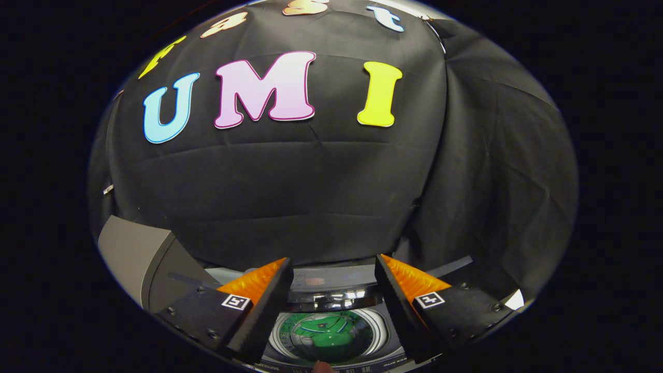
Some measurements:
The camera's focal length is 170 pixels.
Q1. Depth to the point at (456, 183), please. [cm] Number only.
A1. 59.0

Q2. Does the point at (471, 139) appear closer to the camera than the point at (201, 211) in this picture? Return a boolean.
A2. True

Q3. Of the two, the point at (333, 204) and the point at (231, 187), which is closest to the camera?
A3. point at (231, 187)

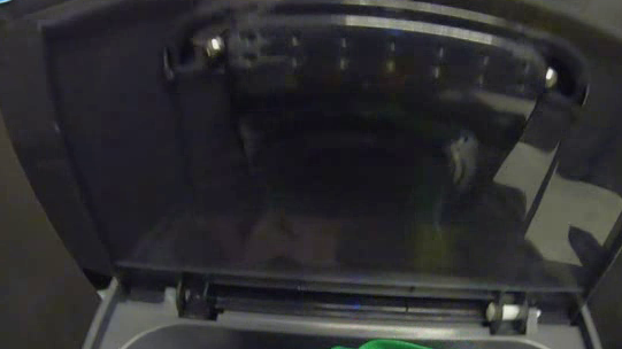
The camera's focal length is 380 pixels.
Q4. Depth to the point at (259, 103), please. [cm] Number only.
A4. 19.7

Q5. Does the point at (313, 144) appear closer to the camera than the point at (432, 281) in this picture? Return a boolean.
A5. True

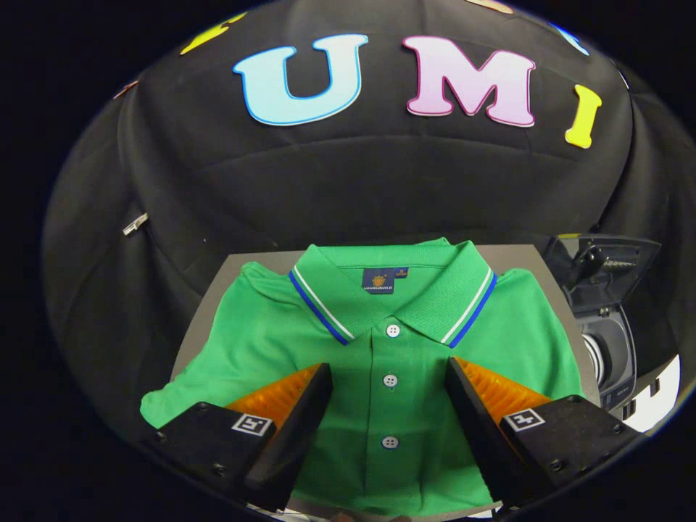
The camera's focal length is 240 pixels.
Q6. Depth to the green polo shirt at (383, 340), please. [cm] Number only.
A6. 14.1

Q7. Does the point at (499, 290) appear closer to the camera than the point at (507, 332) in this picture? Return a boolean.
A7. False

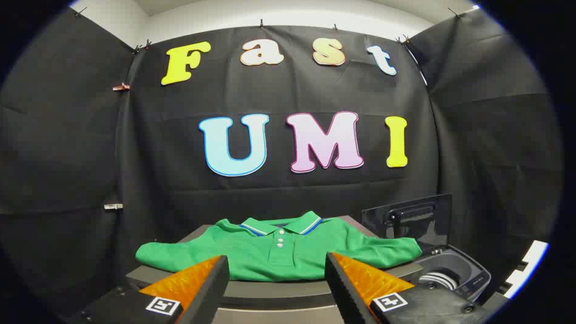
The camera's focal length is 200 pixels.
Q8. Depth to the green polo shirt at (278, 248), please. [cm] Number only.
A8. 26.2

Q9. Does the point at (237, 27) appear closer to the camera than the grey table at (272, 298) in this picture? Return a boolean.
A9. False

